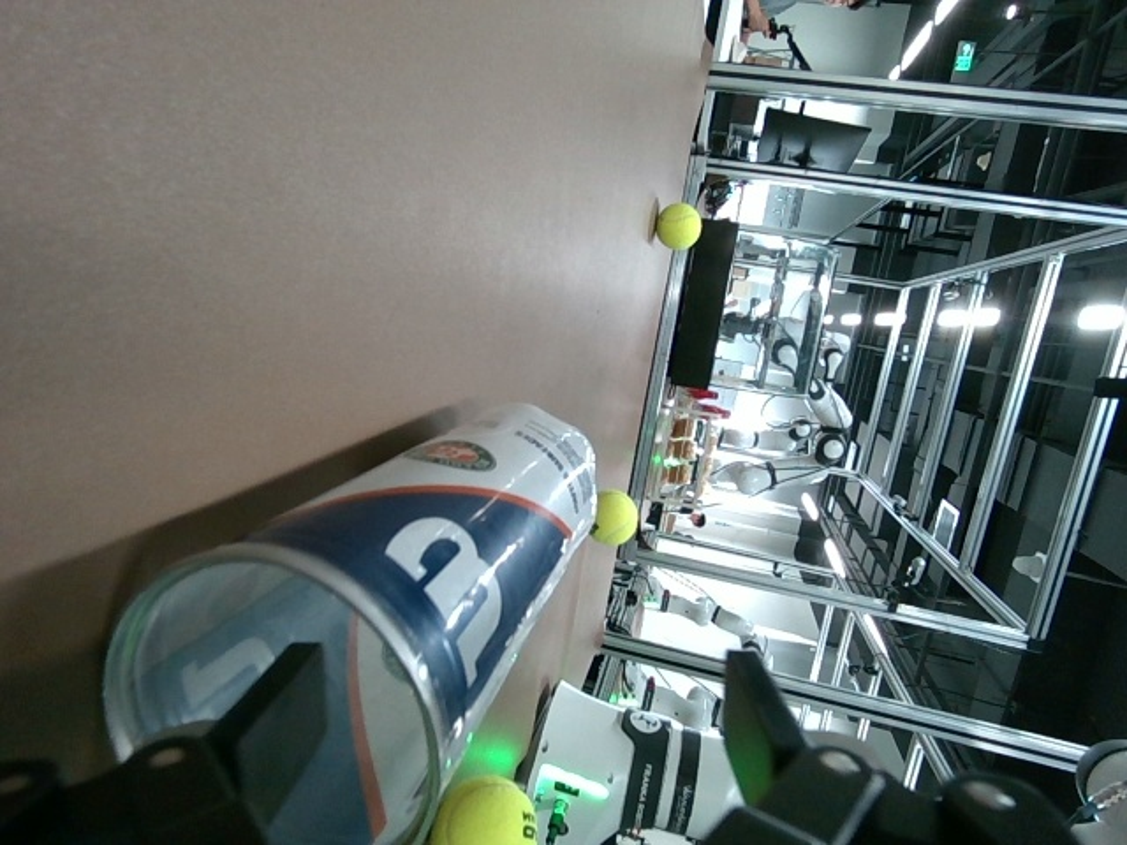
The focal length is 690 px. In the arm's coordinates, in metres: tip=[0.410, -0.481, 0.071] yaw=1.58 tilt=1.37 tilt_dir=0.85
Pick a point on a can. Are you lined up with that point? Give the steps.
Can: pixel (441, 564)
Where the gripper would land if lowered vertically: (263, 620)
Error right in the picture: about 0.013 m
Error up in the picture: about 0.026 m
Picture right, in the arm's axes = (cos(yaw), sin(yaw)) = (cos(1.58), sin(1.58)) = (-0.009, 1.000)
Picture up, in the arm's axes = (-sin(yaw), cos(yaw)) = (-1.000, -0.009)
Move = error right * picture right + error up * picture up = 0.013 * (-0.009, 1.000) + 0.026 * (-1.000, -0.009) = (-0.026, 0.013) m
New position = tip + move = (0.410, -0.481) + (-0.026, 0.013) = (0.384, -0.468) m
Length of the move = sqrt((-0.026)^2 + 0.013^2) = 0.029 m
Lined up (within 0.02 m)? 0.029 >= 0.02, so no
